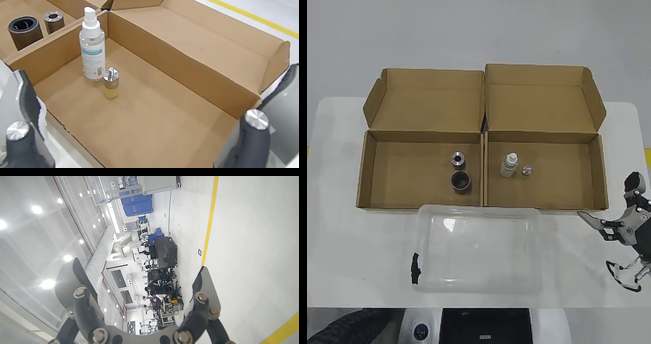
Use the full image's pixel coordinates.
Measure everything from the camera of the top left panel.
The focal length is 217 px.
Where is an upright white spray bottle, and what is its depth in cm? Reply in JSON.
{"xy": [92, 47], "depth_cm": 34.4}
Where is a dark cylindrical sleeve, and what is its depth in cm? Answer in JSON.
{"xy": [25, 33], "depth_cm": 37.2}
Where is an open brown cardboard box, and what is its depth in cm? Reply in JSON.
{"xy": [227, 80], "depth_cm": 34.5}
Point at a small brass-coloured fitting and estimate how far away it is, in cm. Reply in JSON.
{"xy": [111, 85], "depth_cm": 35.6}
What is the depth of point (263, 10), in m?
1.978
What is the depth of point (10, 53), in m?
0.426
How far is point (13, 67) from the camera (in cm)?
33.2
